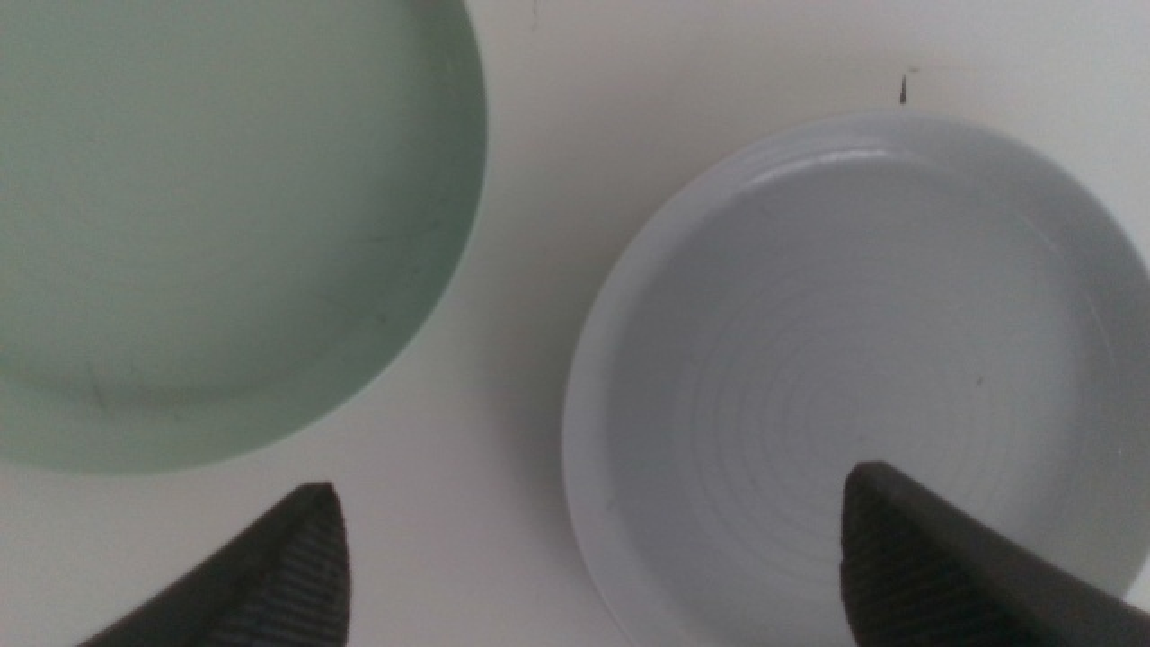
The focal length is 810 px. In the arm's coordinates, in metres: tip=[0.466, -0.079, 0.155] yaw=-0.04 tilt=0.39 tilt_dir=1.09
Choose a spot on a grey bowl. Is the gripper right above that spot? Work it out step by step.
Grey bowl: pixel (863, 376)
Going straight down, the gripper lands at: (521, 424)
Gap right in the image ≈ 0.104 m
Gap up in the image ≈ 0.011 m
Image right, in the arm's axes = (cos(yaw), sin(yaw)) = (cos(-0.04), sin(-0.04)) = (0.999, -0.040)
Image up, in the arm's axes = (-sin(yaw), cos(yaw)) = (0.040, 0.999)
Move = gap right * image right + gap up * image up = 0.104 * (0.999, -0.040) + 0.011 * (0.040, 0.999) = (0.104, 0.007) m
Goal = tip + move = (0.466, -0.079) + (0.104, 0.007) = (0.570, -0.072) m
Distance to move = sqrt(0.104^2 + 0.007^2) = 0.104 m
Lined up (within 0.02 m)? 0.104 >= 0.02, so no
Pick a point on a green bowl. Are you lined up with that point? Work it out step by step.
Green bowl: pixel (198, 214)
Going straight down, the gripper lands at: (521, 424)
Gap right in the image ≈ -0.088 m
Gap up in the image ≈ 0.064 m
Image right, in the arm's axes = (cos(yaw), sin(yaw)) = (cos(-0.04), sin(-0.04)) = (0.999, -0.040)
Image up, in the arm's axes = (-sin(yaw), cos(yaw)) = (0.040, 0.999)
Move = gap right * image right + gap up * image up = -0.088 * (0.999, -0.040) + 0.064 * (0.040, 0.999) = (-0.085, 0.067) m
Goal = tip + move = (0.466, -0.079) + (-0.085, 0.067) = (0.381, -0.012) m
Distance to move = sqrt((-0.085)^2 + 0.067^2) = 0.108 m
Lined up (within 0.02 m)? 0.108 >= 0.02, so no
